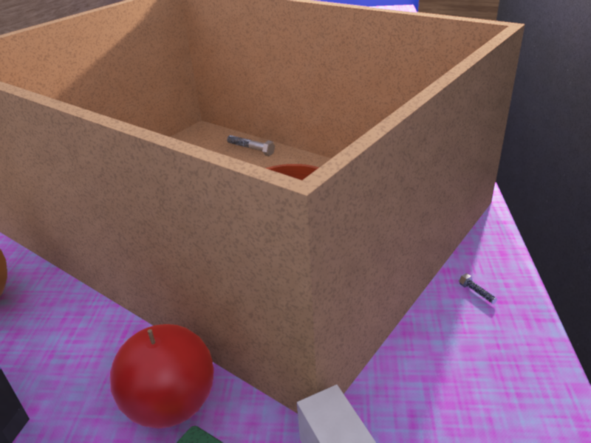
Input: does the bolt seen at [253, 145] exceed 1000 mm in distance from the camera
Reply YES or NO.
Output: NO
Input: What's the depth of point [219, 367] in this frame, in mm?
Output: approximately 374 mm
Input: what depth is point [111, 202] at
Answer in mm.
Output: approximately 350 mm
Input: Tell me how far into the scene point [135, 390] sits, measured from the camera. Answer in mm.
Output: approximately 304 mm
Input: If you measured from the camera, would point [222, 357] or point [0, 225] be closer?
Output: point [222, 357]
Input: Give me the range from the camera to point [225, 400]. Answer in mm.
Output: approximately 351 mm
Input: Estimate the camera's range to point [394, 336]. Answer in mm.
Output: approximately 388 mm
